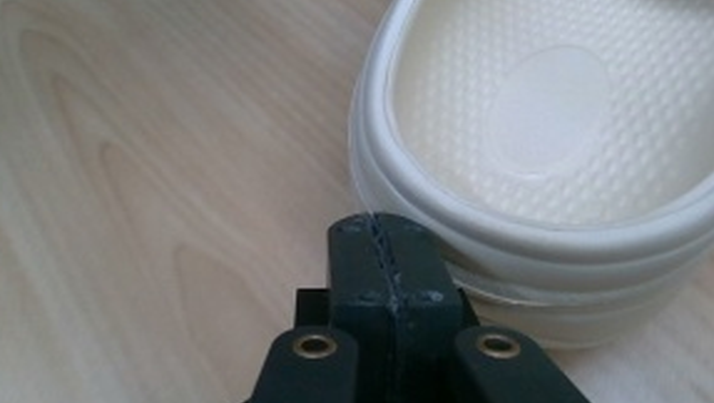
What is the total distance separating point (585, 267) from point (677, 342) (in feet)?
0.216

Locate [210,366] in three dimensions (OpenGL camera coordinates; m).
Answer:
(-0.043, -0.048, -0.153)

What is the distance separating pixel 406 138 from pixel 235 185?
0.079m

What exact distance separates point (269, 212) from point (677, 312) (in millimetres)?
119

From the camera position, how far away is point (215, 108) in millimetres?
201

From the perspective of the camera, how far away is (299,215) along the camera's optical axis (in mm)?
174

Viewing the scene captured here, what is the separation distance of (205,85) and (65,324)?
100 mm

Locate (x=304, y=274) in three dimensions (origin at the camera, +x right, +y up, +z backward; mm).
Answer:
(-16, -22, -162)

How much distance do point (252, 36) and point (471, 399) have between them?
7.27 inches

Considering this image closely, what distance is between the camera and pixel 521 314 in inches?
4.19

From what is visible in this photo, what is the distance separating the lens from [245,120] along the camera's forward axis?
0.196m

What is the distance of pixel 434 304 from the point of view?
7.9 cm

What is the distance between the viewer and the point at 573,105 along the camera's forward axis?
0.122 metres

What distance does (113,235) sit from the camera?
0.180 meters

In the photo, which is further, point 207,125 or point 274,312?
point 207,125

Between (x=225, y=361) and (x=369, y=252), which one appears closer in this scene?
(x=369, y=252)

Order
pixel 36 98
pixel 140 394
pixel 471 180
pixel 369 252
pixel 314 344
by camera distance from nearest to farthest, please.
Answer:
pixel 314 344 < pixel 369 252 < pixel 471 180 < pixel 140 394 < pixel 36 98

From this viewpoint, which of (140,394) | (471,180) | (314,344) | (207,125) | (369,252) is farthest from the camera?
(207,125)

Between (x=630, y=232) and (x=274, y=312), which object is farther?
(x=274, y=312)

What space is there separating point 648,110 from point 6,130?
225 millimetres

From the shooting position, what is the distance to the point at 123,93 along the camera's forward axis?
0.697ft

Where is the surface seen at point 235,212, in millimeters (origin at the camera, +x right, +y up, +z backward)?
(-41, -4, -177)

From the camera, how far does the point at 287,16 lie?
22.0 centimetres
